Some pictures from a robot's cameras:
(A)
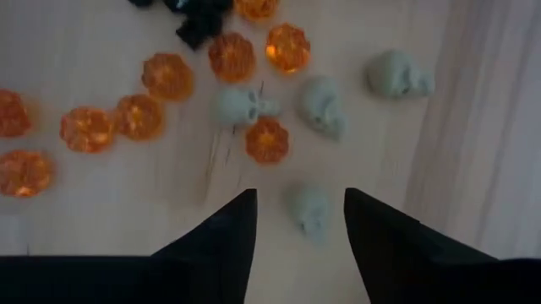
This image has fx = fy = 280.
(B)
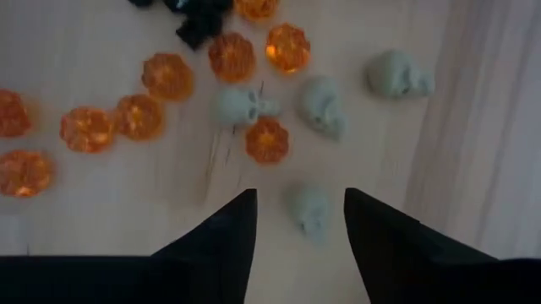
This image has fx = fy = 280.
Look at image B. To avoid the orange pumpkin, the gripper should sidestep right.
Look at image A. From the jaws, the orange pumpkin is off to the left as seen in the photo.
